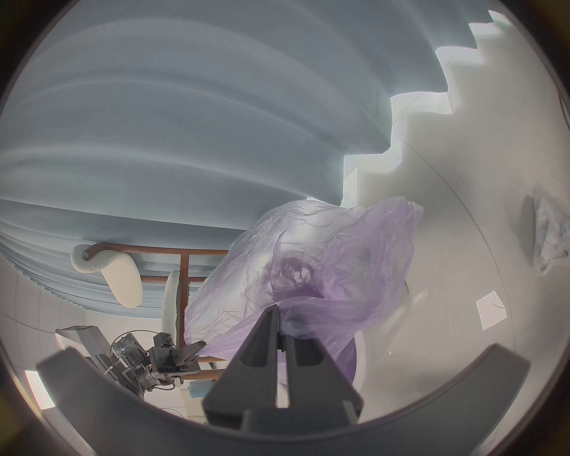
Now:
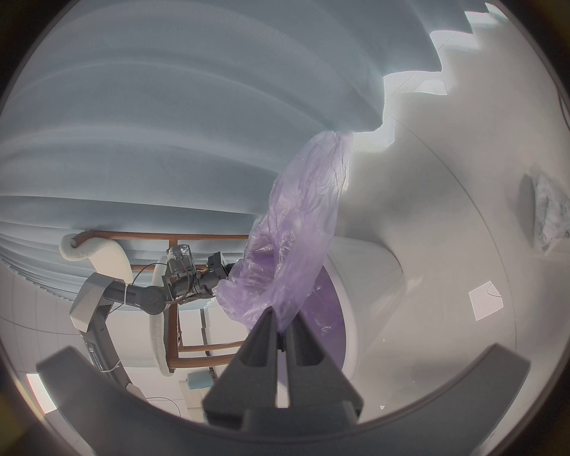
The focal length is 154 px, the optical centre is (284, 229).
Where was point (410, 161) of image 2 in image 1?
[417, 182]
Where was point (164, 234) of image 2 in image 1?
[176, 248]
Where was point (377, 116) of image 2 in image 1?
[386, 140]
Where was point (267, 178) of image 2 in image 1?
[280, 199]
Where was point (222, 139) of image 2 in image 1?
[239, 167]
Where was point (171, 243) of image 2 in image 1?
[183, 257]
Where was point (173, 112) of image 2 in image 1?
[191, 138]
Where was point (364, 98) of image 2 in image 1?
[373, 124]
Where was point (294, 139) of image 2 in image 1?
[306, 163]
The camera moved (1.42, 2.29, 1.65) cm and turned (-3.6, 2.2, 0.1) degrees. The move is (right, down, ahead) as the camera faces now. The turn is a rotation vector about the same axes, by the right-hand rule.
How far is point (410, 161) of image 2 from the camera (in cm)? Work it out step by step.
In image 1: (417, 182)
Lens distortion: too large to triangulate
Estimated depth: about 23.8 cm
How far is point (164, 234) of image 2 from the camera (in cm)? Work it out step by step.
In image 1: (176, 248)
Lens distortion: too large to triangulate
Estimated depth: about 41.1 cm
